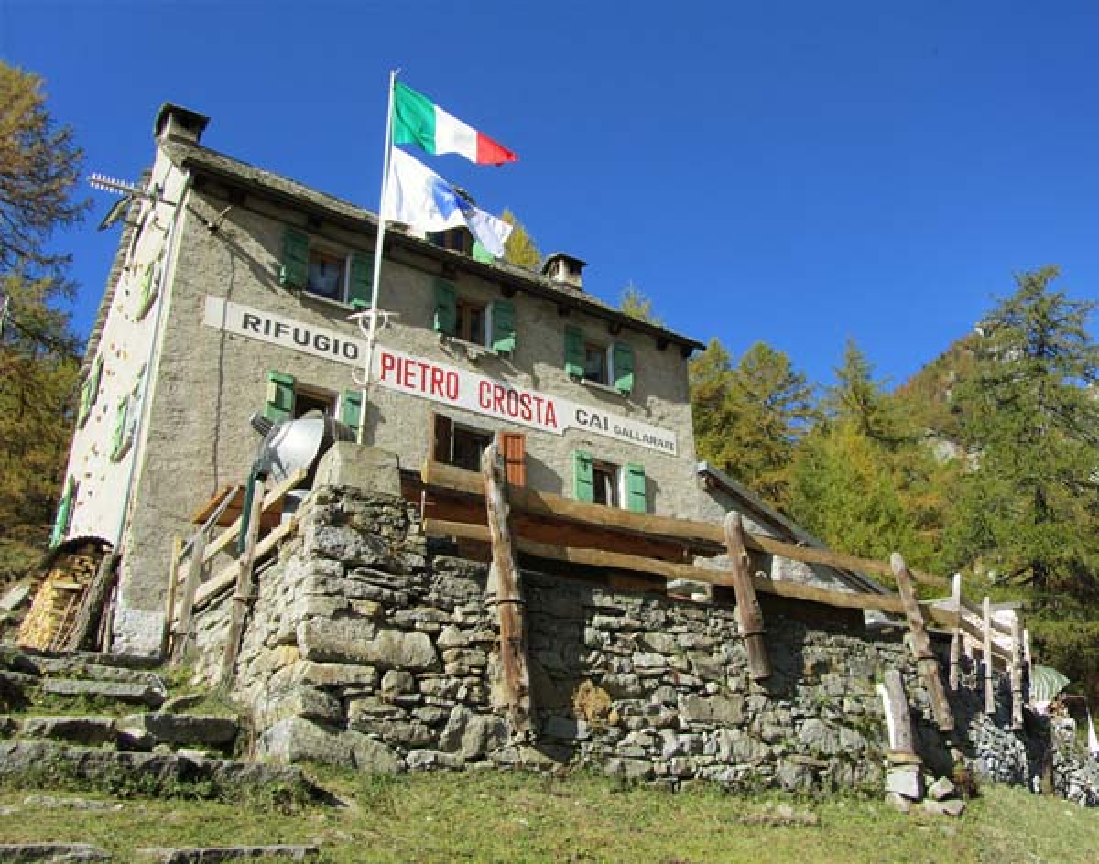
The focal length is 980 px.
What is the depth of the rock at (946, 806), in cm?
883.6
